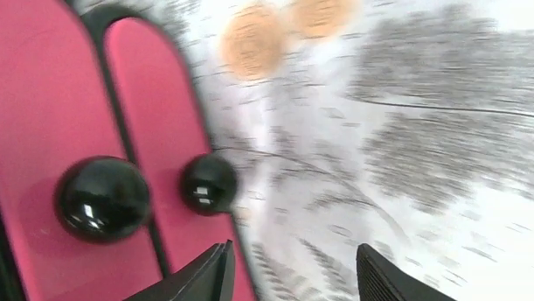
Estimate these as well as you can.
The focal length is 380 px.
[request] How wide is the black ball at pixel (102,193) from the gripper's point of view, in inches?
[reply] Approx. 1.1 in
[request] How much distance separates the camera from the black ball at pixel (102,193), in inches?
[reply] Approx. 4.7 in
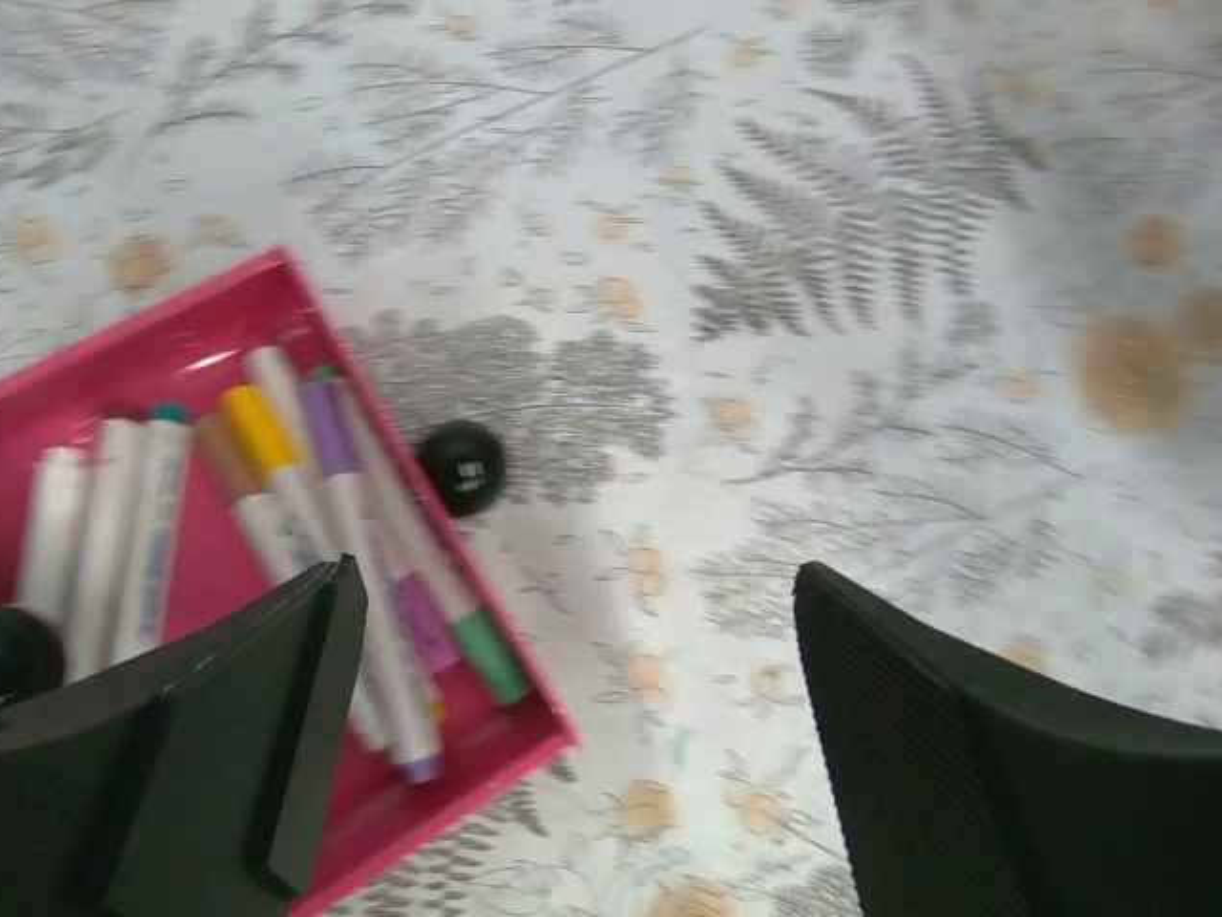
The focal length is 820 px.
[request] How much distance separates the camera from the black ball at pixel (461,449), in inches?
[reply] Approx. 9.7 in
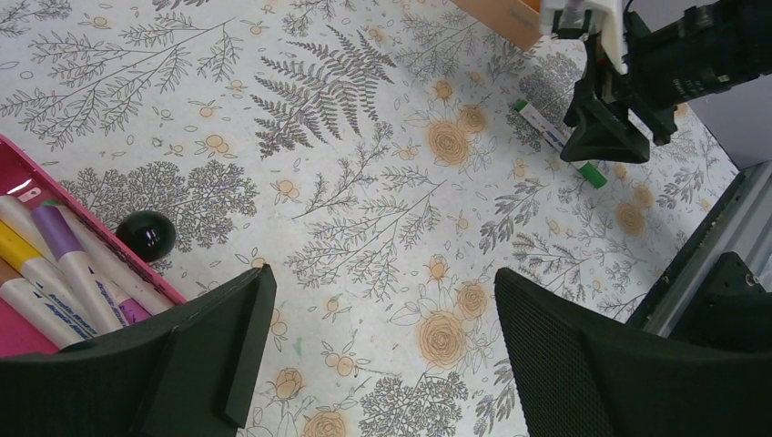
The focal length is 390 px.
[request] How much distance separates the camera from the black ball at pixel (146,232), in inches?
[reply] Approx. 8.7 in
